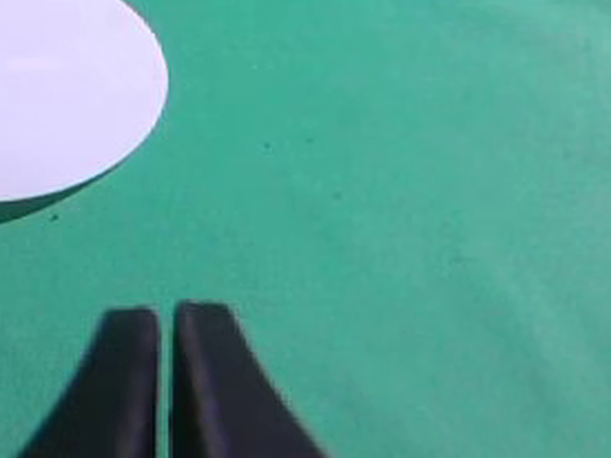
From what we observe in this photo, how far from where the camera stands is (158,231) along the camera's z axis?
0.249m

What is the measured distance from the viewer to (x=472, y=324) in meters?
0.239

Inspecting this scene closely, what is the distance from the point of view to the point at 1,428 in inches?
8.29

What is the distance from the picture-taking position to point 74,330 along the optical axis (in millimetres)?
227

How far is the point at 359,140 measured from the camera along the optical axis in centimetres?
27.5

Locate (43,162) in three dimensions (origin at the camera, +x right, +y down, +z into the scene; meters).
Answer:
(-0.063, -0.016, 0.257)

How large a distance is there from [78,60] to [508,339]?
0.426 feet

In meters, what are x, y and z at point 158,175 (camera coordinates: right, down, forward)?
(-0.035, -0.013, 0.261)

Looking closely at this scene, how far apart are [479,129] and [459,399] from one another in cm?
8.1

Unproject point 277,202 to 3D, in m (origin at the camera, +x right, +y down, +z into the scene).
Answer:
(-0.006, -0.006, 0.258)

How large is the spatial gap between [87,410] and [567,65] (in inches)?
9.21

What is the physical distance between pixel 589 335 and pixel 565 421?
22mm

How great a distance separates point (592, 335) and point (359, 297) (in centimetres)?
4.7

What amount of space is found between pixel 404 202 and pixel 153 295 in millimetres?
65

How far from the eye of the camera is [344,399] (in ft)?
0.734

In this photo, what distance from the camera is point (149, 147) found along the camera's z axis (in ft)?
0.879

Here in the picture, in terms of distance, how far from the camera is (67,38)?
0.949 ft

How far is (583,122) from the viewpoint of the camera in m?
0.285

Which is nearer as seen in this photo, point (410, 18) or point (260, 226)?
point (260, 226)
